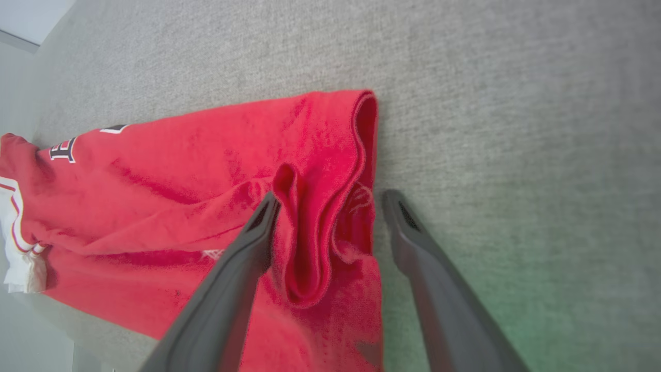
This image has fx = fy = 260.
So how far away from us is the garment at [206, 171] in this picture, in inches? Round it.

approximately 5 in

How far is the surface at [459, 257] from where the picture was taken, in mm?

approximately 85 mm

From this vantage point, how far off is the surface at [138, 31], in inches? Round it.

approximately 8 in

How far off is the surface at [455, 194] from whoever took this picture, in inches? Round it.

approximately 3 in

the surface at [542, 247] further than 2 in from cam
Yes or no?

yes

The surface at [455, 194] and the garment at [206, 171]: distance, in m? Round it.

approximately 0.12 m

